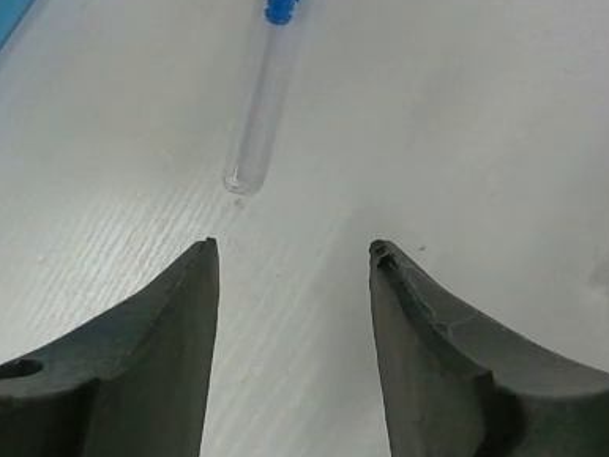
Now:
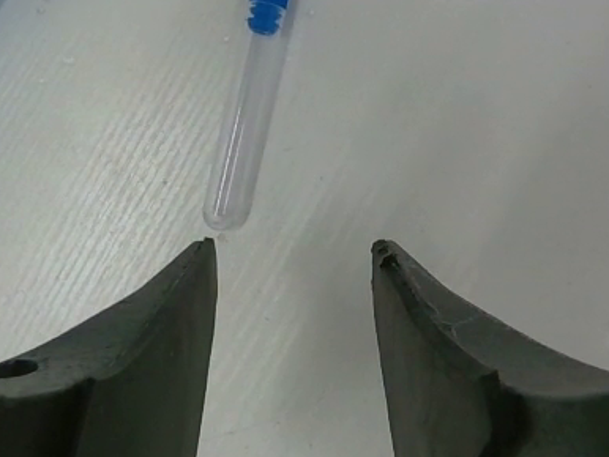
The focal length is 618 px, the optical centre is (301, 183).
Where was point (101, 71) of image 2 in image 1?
[135, 57]
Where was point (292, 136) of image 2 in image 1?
[303, 113]
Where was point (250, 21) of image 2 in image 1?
[266, 11]
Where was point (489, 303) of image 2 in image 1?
[480, 262]
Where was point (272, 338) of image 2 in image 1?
[283, 293]
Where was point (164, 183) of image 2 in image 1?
[189, 154]
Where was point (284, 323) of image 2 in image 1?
[295, 280]
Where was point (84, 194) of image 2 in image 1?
[116, 164]
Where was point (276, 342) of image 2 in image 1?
[287, 298]
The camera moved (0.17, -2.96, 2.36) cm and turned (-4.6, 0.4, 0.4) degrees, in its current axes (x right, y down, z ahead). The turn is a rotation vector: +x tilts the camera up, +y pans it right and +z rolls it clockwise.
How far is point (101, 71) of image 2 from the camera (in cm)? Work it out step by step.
Match in image 1: (135, 57)
Lens distortion: small
Without the rotation = (135, 57) rotated by (4.6, -0.4, -0.4) degrees = (126, 5)
Parallax in y = 5 - 71 = -66 px
Pixels from centre = 5 - 183 = -178 px
Depth = (focal length * move down - pixels from centre * move ahead) / parallax = (618 * (-2.96) - (-178) * 2.36) / (-66) = (-1829.28 - (-420.08)) / (-66) = -1409.2 / (-66) = 21.4 cm
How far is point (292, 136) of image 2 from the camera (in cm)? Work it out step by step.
Match in image 1: (303, 113)
Lens distortion: small
Without the rotation = (303, 113) rotated by (4.6, -0.4, -0.4) degrees = (298, 62)
Parallax in y = 62 - 136 = -74 px
Pixels from centre = 62 - 183 = -121 px
Depth = (focal length * move down - pixels from centre * move ahead) / parallax = (618 * (-2.96) - (-121) * 2.36) / (-74) = (-1829.28 - (-285.56)) / (-74) = -1543.72 / (-74) = 20.9 cm
